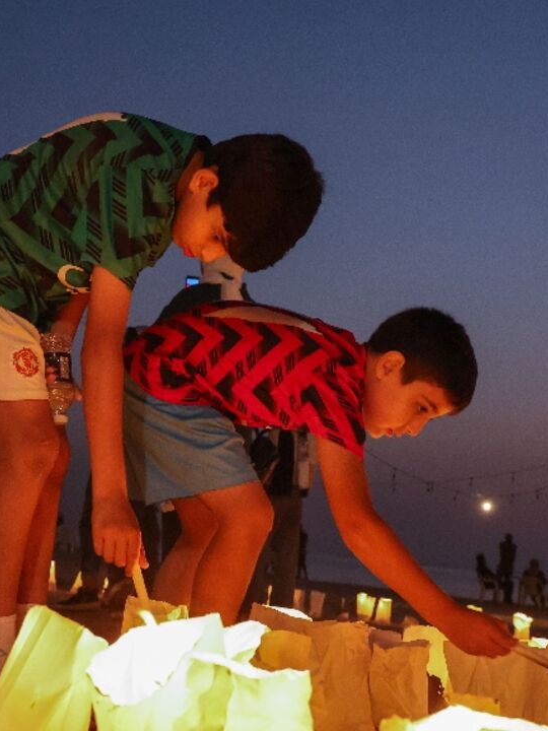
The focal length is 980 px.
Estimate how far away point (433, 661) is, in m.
2.64
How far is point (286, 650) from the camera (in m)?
2.04
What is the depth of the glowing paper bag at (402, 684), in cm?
213.5
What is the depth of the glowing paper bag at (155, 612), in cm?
190.2
